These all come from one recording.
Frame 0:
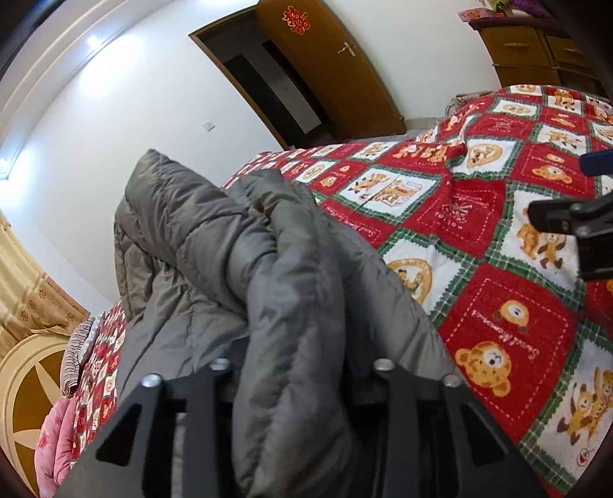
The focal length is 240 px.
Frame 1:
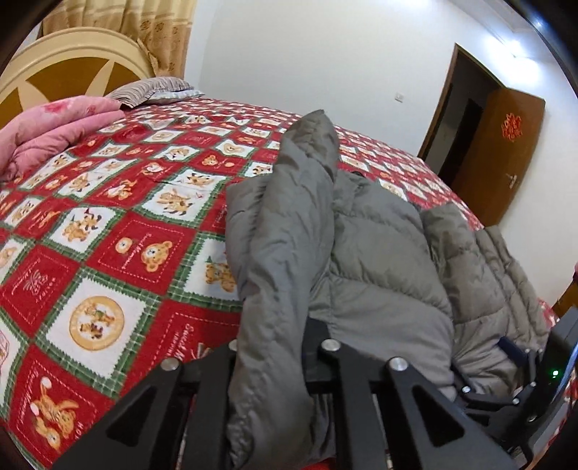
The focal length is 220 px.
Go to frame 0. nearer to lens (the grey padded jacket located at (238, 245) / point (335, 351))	Point (335, 351)
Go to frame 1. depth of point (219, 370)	63 millimeters
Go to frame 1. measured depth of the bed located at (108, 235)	185 millimeters
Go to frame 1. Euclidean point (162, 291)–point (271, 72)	2314 millimeters
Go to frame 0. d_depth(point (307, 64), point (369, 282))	1747 millimeters
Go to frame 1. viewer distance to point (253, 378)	59 millimeters
